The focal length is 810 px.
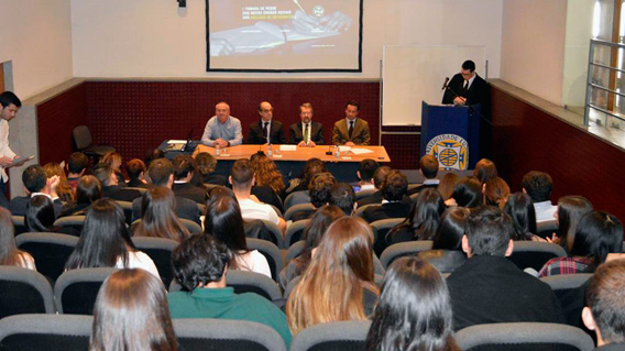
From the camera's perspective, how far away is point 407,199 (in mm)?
5520

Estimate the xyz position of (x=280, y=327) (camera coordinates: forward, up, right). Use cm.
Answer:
(304, -57, -12)

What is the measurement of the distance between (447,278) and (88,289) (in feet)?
4.90

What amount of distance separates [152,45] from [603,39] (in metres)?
5.93

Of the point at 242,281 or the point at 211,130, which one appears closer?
the point at 242,281

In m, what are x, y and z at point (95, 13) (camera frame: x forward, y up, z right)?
(11.16, 2.25, -3.03)

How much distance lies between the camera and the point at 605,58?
27.3 feet

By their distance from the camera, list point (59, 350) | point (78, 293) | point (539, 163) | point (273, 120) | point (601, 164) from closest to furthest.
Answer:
1. point (59, 350)
2. point (78, 293)
3. point (601, 164)
4. point (539, 163)
5. point (273, 120)

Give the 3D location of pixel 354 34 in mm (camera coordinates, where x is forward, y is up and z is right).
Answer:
(11226, 1949, 584)

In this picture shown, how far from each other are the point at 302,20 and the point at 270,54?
651 mm

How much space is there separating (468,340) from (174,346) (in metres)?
0.97

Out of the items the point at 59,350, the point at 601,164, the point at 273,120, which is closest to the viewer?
the point at 59,350

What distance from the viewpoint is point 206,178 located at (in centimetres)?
735

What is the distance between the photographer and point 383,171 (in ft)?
20.1

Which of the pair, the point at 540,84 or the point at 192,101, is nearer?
the point at 540,84

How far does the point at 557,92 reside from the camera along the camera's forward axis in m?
8.98

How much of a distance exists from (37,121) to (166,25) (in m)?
2.70

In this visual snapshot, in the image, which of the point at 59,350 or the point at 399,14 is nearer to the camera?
the point at 59,350

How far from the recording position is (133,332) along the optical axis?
88.0 inches

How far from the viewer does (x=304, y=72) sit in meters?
11.4

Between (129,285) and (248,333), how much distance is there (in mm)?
500

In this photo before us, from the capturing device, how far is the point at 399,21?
1118cm

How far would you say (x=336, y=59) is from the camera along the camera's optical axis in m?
11.3
